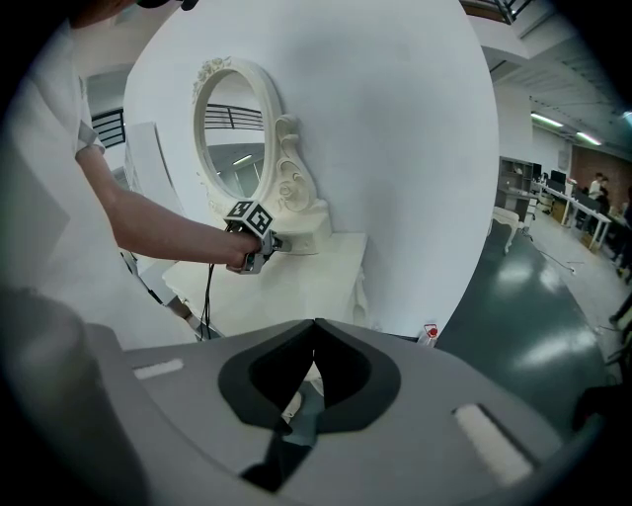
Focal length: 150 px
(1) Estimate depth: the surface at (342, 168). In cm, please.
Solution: 43.6
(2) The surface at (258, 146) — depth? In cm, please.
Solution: 52.3
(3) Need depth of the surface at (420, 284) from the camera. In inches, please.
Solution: 21.1
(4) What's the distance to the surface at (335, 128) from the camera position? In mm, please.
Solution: 375
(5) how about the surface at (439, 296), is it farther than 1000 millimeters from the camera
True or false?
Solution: False.
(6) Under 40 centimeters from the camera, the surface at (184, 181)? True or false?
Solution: False.
